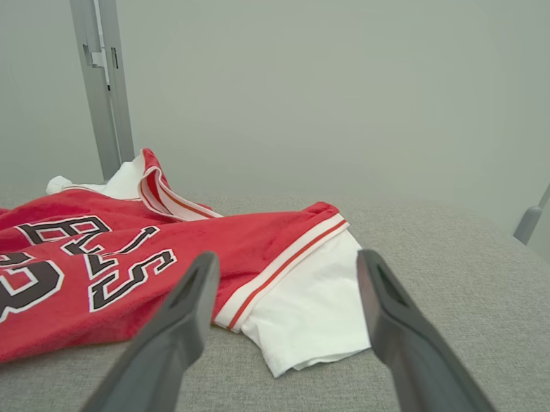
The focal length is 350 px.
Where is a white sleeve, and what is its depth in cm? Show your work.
Pixel: (304, 325)
Endpoints: (288, 272), (349, 355)
Apparent span = sqrt((349 - 288)^2 + (355 - 272)^2) = 103 px
Physical span: about 7.7 cm
Depth = focal length * physical span / apparent span = 350 * 7.7 / 103 = 26.2 cm
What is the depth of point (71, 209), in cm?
32.2
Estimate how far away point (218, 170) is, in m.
0.750
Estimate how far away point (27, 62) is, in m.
0.625
